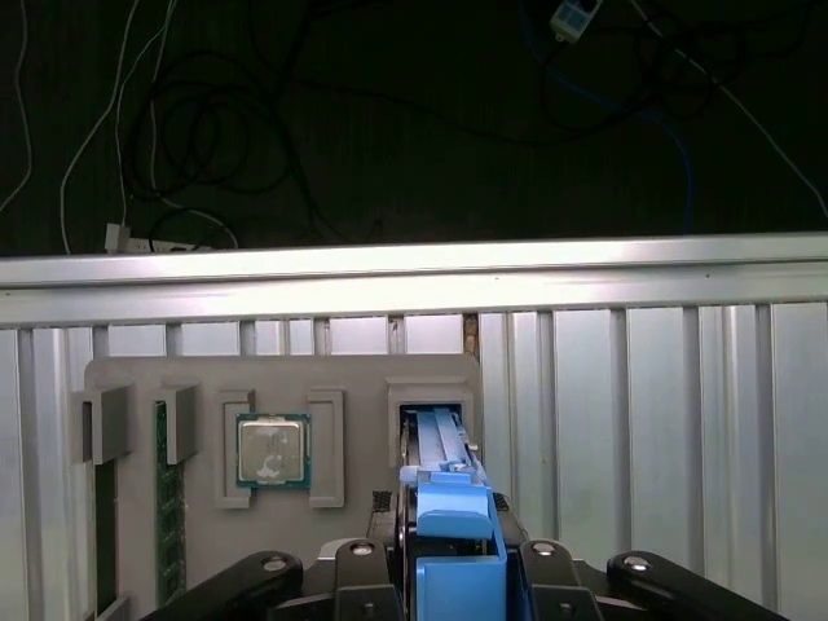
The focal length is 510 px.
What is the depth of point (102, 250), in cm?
110.2
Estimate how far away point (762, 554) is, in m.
0.278
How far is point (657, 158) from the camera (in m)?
1.113
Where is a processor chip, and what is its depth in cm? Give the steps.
Position in the image: (274, 452)
Opposite edges: (238, 450), (308, 450)
Size in the image = 308 − 238 = 70 px
Actual size ≈ 3.5 cm
Depth = focal length × actual size ÷ size in the image = 510 × 3.5 ÷ 70 = 25.5 cm
